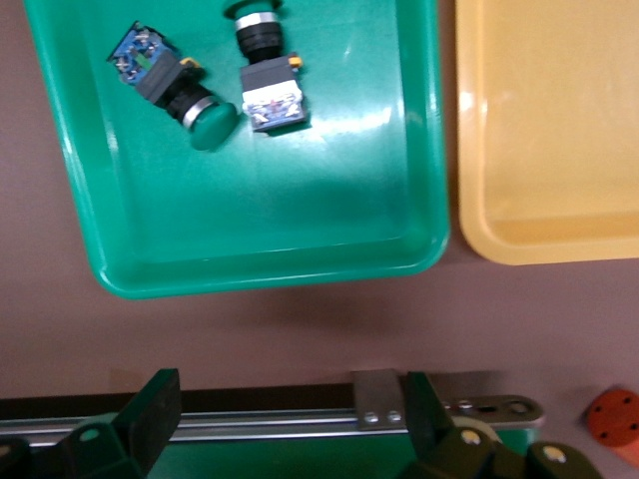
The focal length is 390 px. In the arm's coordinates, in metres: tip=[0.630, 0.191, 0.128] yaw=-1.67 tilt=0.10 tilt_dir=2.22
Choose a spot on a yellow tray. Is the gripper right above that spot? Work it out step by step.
Yellow tray: at (549, 67)
Where the gripper would land: (318, 288)
Offset right in the image ~ 0.155 m
Offset up in the image ~ 0.152 m
Image right, in the arm's axes = (cos(yaw), sin(yaw)) = (cos(-1.67), sin(-1.67)) = (-0.099, -0.995)
Image up, in the arm's axes = (-sin(yaw), cos(yaw)) = (0.995, -0.099)
Move = offset right * image right + offset up * image up = 0.155 * (-0.099, -0.995) + 0.152 * (0.995, -0.099) = (0.136, -0.169) m
Target = tip + move = (0.630, 0.191) + (0.136, -0.169) = (0.766, 0.022) m
Distance to move = sqrt(0.136**2 + (-0.169)**2) = 0.217 m
Lined up (within 0.02 m)? 0.217 >= 0.02, so no
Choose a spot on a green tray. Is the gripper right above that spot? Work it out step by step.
Green tray: at (335, 200)
Where the gripper would land: (318, 288)
Offset right in the image ~ 0.014 m
Offset up in the image ~ 0.067 m
Image right, in the arm's axes = (cos(yaw), sin(yaw)) = (cos(-1.67), sin(-1.67)) = (-0.099, -0.995)
Image up, in the arm's axes = (-sin(yaw), cos(yaw)) = (0.995, -0.099)
Move = offset right * image right + offset up * image up = 0.014 * (-0.099, -0.995) + 0.067 * (0.995, -0.099) = (0.065, -0.021) m
Target = tip + move = (0.630, 0.191) + (0.065, -0.021) = (0.695, 0.170) m
Distance to move = sqrt(0.065**2 + (-0.021)**2) = 0.068 m
Lined up (within 0.02 m)? 0.068 >= 0.02, so no
